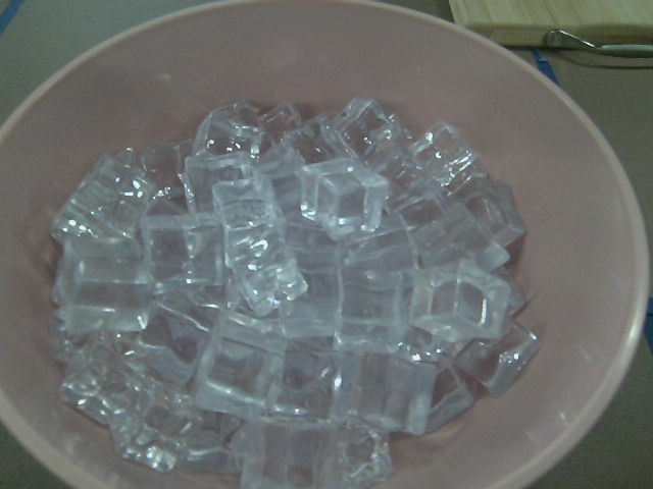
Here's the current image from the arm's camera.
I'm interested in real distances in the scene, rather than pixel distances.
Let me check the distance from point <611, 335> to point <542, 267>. Around 5.2 cm.
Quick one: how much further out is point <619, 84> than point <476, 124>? Close to 13.4 cm.
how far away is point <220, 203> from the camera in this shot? It's about 16.6 cm away.
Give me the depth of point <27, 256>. I'd estimate 15.5 cm.
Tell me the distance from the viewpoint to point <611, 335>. I'd say 13.5 cm.
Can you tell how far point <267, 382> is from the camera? Its depth is about 14.9 cm.
